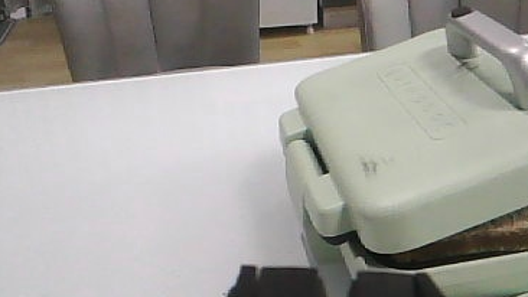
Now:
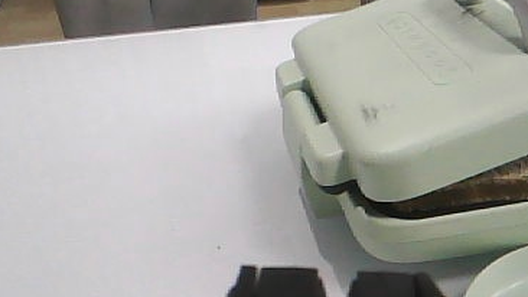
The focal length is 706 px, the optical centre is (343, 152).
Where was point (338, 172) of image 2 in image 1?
[339, 223]
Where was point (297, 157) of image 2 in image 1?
[300, 206]
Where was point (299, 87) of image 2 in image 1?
[301, 137]
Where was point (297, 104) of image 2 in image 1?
[300, 154]
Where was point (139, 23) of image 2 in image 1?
[143, 60]
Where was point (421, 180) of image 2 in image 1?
[419, 233]
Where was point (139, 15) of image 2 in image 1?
[143, 51]
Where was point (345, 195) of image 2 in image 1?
[346, 245]
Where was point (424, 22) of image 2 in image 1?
[422, 75]
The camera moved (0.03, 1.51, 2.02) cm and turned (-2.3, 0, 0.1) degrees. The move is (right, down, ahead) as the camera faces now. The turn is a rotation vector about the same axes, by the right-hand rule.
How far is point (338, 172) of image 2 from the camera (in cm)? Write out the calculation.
Match in image 1: (339, 223)
Lens distortion: small
Corrected for the turn = (339, 223) rotated by (2.3, 0, -0.1) degrees = (339, 194)
Disparity in y = 194 - 172 = 22 px
Pixels from centre = 194 - 152 = 42 px
Depth = (focal length × move down - pixels from centre × move ahead) / disparity = (706 × 1.51 - 42 × 2.02) / 22 = (1066.06 - 84.84) / 22 = 981.22 / 22 = 44.6 cm
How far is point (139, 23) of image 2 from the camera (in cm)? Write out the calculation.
Match in image 1: (143, 60)
Lens distortion: small
Corrected for the turn = (143, 60) rotated by (2.3, 0, -0.1) degrees = (142, 31)
Disparity in y = 31 - 23 = 8 px, too small to triangulate
Depth by eye ≈ 170.7 cm
